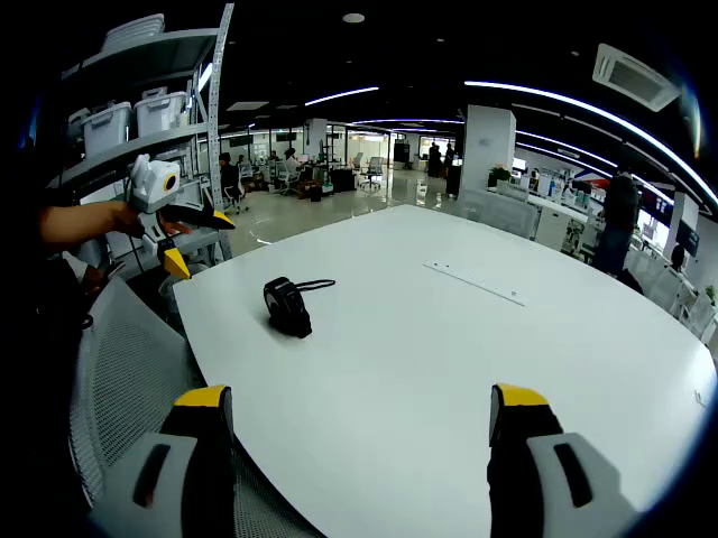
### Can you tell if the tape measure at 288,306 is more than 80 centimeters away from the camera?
no

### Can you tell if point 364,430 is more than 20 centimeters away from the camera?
yes

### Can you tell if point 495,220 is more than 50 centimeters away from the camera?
yes

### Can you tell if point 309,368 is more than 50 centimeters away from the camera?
no

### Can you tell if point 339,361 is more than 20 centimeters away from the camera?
yes

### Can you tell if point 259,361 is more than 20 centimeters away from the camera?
yes

